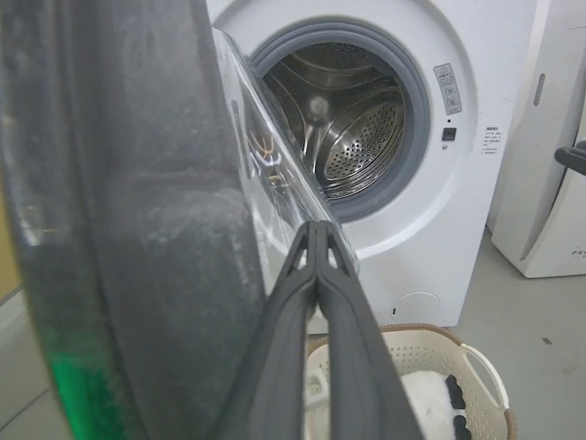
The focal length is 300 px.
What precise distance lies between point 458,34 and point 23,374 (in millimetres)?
1097

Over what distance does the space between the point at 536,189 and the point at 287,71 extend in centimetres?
74.9

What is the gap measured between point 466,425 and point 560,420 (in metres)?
0.247

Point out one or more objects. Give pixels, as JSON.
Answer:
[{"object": "door", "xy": [271, 171]}]

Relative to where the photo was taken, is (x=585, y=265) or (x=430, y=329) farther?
(x=585, y=265)

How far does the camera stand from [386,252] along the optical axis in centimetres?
57.7

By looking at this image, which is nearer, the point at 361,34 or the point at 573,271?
the point at 361,34

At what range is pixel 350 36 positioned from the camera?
1.381 ft

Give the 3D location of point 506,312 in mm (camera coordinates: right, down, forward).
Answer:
(560, 246, 733)

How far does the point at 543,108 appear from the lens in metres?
0.690

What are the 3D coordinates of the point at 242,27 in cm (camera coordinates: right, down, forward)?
(-7.5, -27.9, 43.0)

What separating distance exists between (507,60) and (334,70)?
445mm

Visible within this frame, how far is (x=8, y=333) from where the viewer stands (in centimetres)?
83.3

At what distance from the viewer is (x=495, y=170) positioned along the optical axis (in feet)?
1.597

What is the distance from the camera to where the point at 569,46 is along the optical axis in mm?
587

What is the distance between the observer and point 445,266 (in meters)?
0.590

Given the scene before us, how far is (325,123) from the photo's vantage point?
2.775ft

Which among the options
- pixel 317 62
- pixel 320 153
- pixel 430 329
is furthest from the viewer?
pixel 320 153
